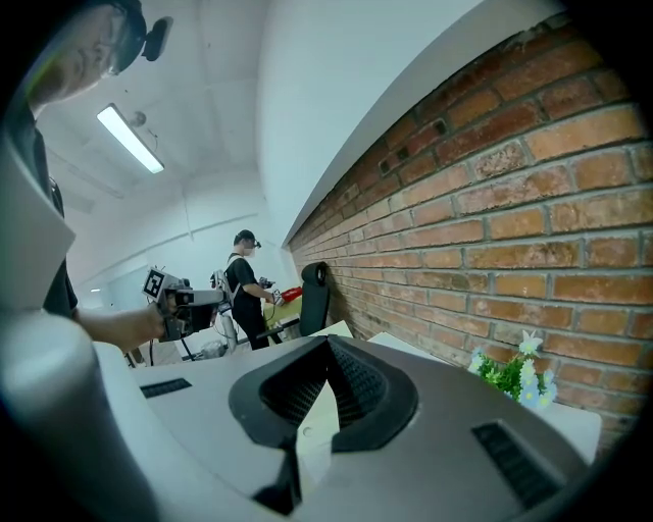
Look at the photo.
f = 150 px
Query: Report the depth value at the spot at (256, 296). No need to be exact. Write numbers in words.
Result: Five feet.
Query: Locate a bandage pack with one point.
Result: Not in frame.
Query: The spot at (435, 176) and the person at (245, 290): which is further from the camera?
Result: The person at (245, 290).
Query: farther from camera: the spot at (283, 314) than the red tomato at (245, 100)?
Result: Not in frame.
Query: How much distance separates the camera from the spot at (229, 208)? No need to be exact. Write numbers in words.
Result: Eight feet.
